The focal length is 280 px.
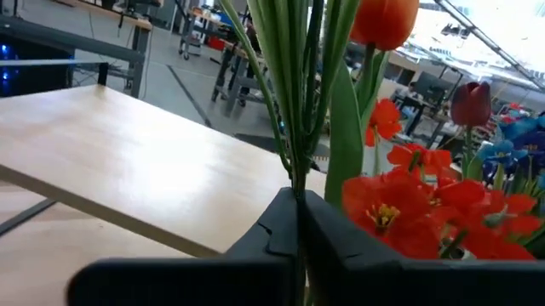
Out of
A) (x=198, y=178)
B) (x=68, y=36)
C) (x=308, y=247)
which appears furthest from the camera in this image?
(x=68, y=36)

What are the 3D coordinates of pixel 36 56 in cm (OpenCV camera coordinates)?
(-181.4, -75.5, 208.2)

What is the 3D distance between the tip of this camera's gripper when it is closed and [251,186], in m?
0.157

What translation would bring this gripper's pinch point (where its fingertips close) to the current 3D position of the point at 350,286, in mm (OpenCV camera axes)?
(5, 7, -56)

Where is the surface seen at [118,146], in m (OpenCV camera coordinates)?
(-0.137, -0.008, 0.242)

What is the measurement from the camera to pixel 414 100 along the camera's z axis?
216.68 inches

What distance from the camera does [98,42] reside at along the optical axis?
2.475 metres

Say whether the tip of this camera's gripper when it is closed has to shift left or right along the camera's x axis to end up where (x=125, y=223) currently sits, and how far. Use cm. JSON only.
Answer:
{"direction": "left", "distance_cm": 10.4}

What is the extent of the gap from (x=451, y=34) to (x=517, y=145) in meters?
5.912

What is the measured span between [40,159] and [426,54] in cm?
621.6

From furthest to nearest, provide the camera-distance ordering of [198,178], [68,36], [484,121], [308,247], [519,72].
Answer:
[519,72] → [68,36] → [484,121] → [198,178] → [308,247]

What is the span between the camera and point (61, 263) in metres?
0.283

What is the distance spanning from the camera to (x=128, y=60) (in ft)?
8.882

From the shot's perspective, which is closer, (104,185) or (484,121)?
(104,185)

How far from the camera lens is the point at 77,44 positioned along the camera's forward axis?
235.5 cm

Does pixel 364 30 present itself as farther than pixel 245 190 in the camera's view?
No

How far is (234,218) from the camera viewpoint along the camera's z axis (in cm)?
21.0

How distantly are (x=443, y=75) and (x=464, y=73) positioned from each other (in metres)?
0.347

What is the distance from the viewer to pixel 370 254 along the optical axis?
0.198 ft

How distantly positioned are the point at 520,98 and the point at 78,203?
632.5 cm

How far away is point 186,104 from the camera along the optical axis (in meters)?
3.437

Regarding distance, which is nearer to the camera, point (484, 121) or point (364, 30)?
point (364, 30)

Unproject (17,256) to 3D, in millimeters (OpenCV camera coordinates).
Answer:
(-258, 101, 275)

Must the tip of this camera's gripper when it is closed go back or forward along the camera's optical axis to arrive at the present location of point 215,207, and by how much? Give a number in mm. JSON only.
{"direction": "forward", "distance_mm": 103}

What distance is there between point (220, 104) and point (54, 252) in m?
3.700

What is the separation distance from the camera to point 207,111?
11.446 ft

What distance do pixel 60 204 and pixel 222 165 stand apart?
0.236 metres
